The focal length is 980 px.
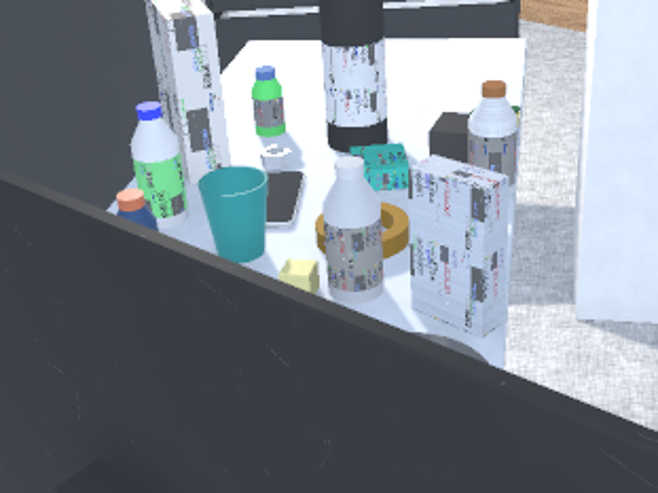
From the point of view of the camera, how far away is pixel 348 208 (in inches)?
39.53

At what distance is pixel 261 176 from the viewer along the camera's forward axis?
114.4 cm

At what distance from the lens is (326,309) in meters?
0.29

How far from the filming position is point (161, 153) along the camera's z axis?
1189 mm

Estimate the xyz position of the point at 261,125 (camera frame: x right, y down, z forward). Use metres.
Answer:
(-0.102, -0.181, 1.471)

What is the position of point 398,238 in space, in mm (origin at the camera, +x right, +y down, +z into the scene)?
(80, -10, 1136)

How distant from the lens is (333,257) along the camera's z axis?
1038 mm

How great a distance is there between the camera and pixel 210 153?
4.360 ft

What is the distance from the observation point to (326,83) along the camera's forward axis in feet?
4.51

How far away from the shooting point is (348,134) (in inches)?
54.73

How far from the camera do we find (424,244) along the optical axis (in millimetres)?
986

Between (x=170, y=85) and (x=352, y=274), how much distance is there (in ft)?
1.45

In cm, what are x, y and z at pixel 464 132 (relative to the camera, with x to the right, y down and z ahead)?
(17.5, -14.8, 128.3)
